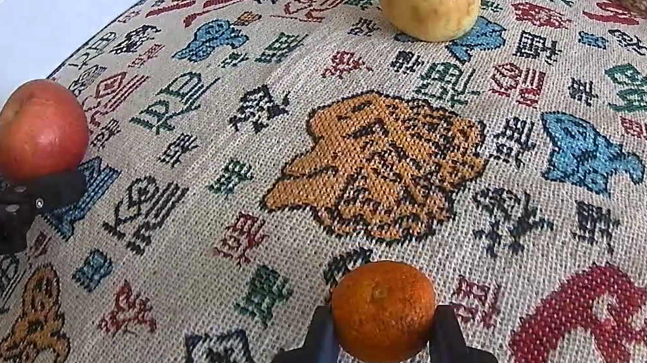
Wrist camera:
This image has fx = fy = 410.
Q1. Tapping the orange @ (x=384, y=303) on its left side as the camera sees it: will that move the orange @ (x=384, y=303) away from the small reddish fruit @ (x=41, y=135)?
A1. Yes.

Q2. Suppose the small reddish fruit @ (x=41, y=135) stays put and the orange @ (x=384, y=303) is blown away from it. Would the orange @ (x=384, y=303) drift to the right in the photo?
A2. Yes.

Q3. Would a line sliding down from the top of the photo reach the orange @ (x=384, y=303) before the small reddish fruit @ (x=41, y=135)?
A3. No.

